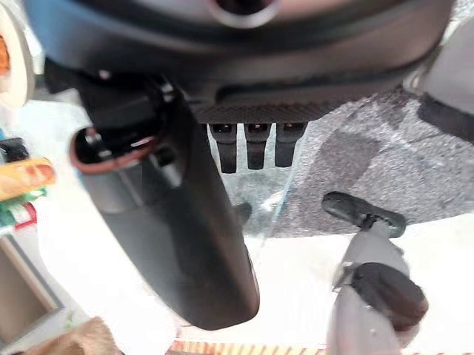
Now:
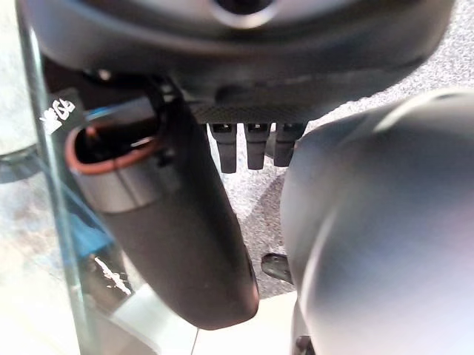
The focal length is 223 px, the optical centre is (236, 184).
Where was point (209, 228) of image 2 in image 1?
on the gripper
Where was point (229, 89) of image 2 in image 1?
on the gripper
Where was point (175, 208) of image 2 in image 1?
on the gripper
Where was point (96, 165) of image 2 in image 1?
on the gripper
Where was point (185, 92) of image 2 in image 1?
on the gripper
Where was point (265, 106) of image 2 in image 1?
on the gripper
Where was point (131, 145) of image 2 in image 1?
on the gripper
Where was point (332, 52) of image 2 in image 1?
on the gripper
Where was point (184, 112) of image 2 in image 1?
on the gripper
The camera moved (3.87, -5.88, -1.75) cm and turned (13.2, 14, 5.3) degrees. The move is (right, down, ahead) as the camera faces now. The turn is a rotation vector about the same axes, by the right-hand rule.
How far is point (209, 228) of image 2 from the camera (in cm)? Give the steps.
Same point in image 1: it moves with the camera, so can't triangulate
Estimated depth ≈ 7.8 cm
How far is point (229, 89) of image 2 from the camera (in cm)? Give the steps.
Same point in image 1: it moves with the camera, so can't triangulate
Estimated depth ≈ 5.9 cm
